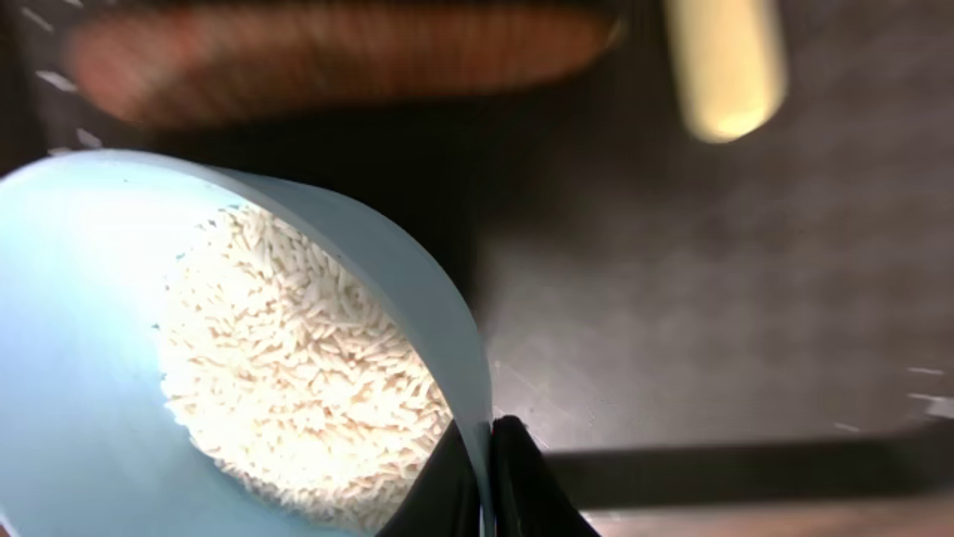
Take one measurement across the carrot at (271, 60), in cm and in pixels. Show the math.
Physical size ≈ 13.4 cm
Edges: (73, 74), (611, 38)
Size in pixels = √((611 - 73)² + (74 - 38)²) = 539 px
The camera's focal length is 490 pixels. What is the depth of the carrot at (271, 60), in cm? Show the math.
Distance from the camera = focal length · physical size / size in pixels = 490 · 13.4 / 539 = 12.2 cm
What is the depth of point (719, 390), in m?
0.149
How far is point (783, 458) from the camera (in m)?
0.152
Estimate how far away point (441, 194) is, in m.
0.139
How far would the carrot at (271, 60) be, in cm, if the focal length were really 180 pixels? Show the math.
Distance from the camera = focal length · physical size / size in pixels = 180 · 13.4 / 539 = 4.5 cm
